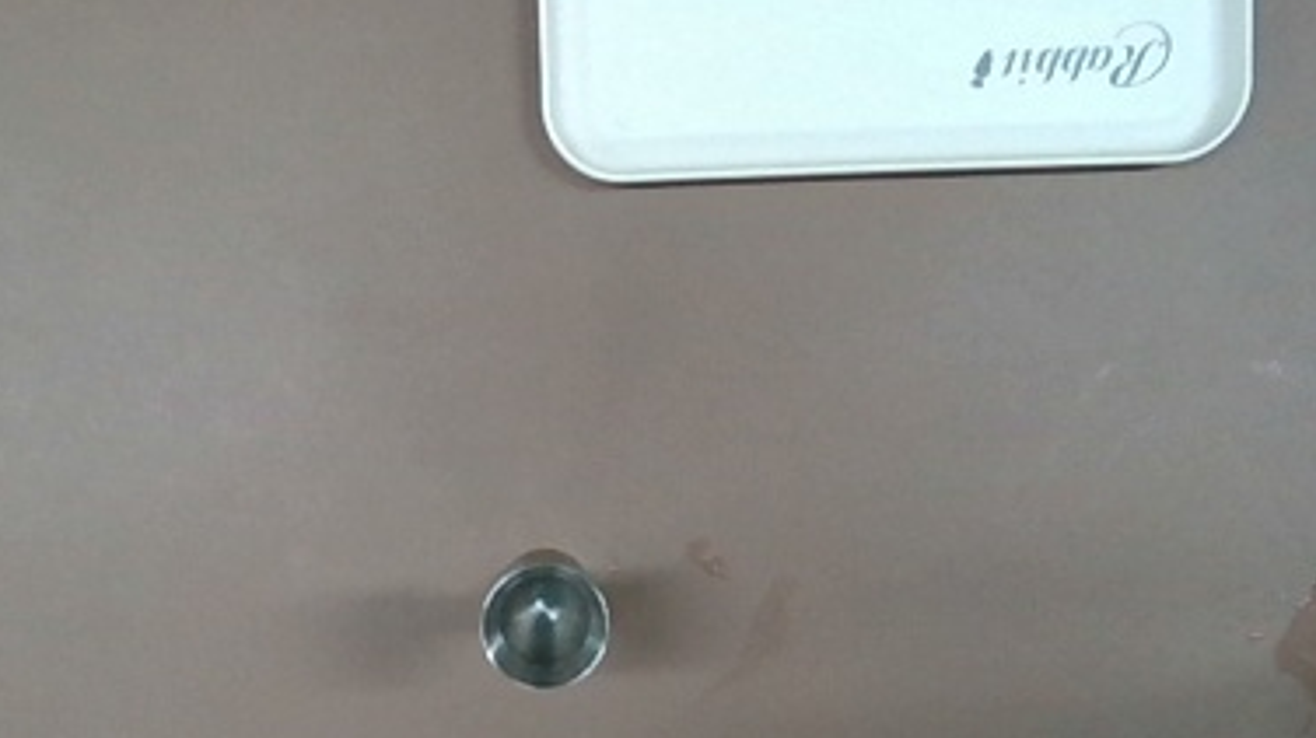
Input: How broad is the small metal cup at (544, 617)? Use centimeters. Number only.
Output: 5.7
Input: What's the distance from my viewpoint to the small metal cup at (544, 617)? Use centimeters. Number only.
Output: 59.2
